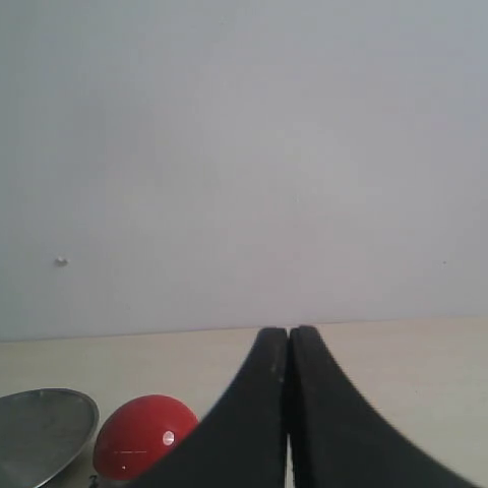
Prompt: If the gripper were to line up with the red button, would it shift left or right?
Response: left

Prompt: To aim straight at the red button, how far up or down in the gripper's own frame should the gripper travel (millimetres)? Use signs: + is up.
Response: -232

Prompt: Measured only along the gripper's pointing direction, how far away from the fingertips is the red button (millimetres)?
Response: 227

